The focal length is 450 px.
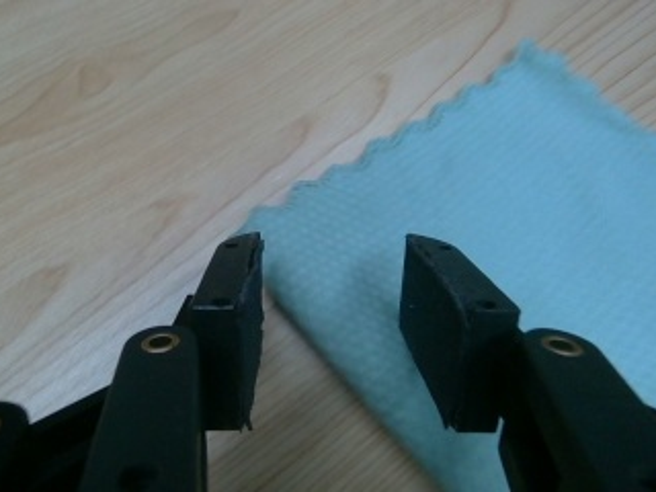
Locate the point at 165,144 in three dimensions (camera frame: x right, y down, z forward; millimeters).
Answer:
(-51, -32, 134)

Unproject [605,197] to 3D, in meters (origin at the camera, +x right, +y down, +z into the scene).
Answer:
(0.081, -0.014, 0.138)

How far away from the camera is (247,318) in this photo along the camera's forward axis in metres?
0.07

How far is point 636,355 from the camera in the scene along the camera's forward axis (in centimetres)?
11.7

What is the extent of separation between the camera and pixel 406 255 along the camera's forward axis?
9.4cm

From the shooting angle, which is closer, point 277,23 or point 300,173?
point 300,173

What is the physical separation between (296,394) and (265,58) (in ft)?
0.37

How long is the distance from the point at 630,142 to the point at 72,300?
0.566 feet

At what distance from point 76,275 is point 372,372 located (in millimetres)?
81

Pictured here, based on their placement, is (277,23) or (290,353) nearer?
(290,353)

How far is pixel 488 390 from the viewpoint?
0.243 ft

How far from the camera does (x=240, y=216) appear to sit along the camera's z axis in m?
0.13

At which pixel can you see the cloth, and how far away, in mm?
(554, 206), 135 mm

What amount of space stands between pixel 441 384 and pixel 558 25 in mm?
155

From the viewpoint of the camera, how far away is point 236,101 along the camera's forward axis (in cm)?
14.4

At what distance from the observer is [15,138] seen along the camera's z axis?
13.1cm

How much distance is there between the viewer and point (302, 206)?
12.6 centimetres

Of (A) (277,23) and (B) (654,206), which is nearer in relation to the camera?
(B) (654,206)
